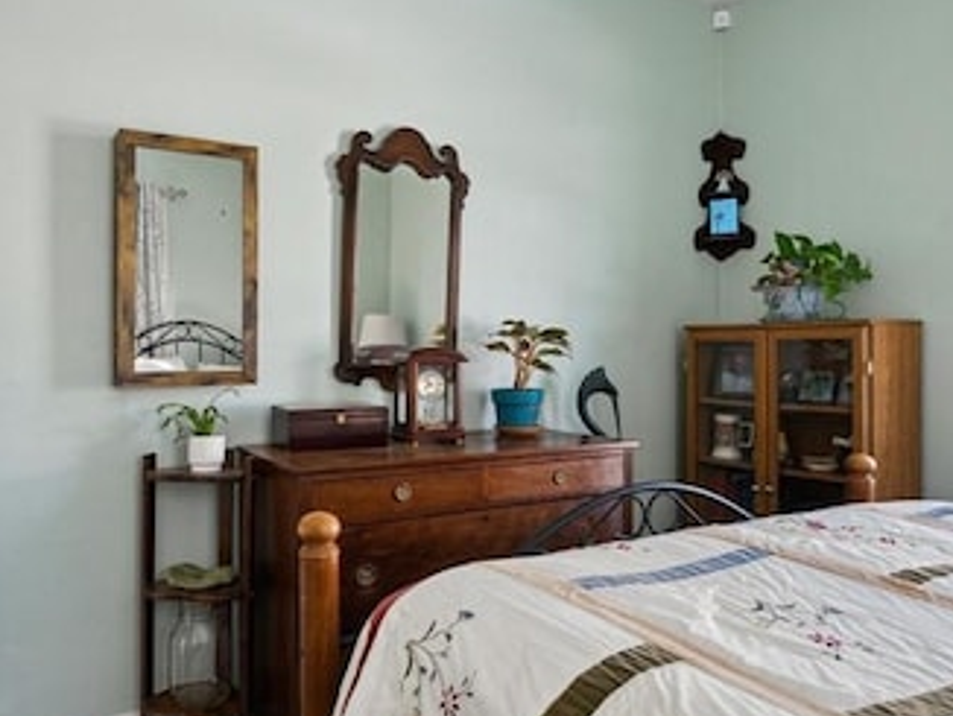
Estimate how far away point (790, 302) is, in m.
2.969
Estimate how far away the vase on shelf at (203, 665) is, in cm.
243.2
